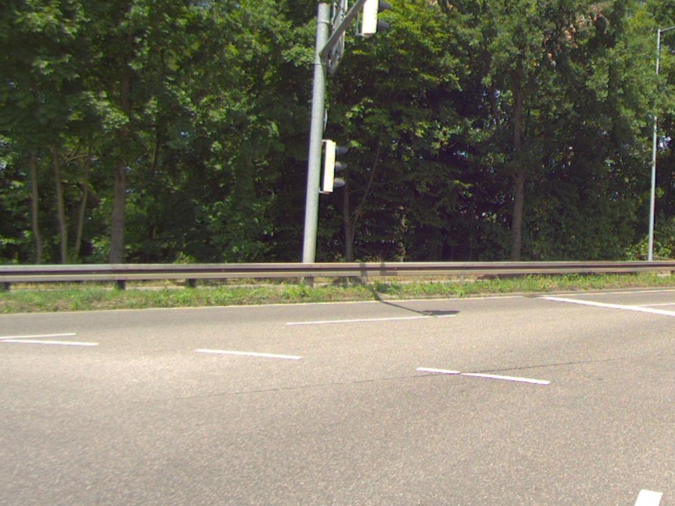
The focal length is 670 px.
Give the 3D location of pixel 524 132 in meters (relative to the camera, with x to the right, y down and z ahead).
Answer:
(6.06, -3.78, 21.04)

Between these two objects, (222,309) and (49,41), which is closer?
(222,309)

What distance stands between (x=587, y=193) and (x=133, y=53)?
15041 millimetres

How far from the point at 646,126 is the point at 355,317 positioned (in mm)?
13501

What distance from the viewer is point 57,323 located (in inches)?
429

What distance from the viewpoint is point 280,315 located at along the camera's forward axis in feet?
38.3

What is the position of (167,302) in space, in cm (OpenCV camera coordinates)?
(-327, 92, 1411)

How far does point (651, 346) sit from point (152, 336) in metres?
6.36

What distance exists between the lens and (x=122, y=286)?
14.5m

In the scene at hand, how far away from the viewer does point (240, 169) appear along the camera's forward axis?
19.0 meters

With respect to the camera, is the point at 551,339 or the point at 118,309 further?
the point at 118,309

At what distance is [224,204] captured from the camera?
62.2 ft

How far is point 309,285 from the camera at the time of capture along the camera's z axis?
15191 millimetres

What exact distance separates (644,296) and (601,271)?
13.7ft

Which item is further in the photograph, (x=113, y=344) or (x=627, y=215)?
(x=627, y=215)

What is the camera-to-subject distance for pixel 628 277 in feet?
60.8

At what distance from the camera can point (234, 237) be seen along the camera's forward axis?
19232mm

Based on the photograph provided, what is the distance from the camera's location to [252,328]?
9750 millimetres

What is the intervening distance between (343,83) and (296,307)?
1111 centimetres

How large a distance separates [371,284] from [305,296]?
170 cm

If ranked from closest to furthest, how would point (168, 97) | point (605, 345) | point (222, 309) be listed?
point (605, 345) < point (222, 309) < point (168, 97)

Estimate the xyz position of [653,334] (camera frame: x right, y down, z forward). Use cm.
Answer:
(438, 111, 877)

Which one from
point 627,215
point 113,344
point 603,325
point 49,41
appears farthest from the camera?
point 627,215
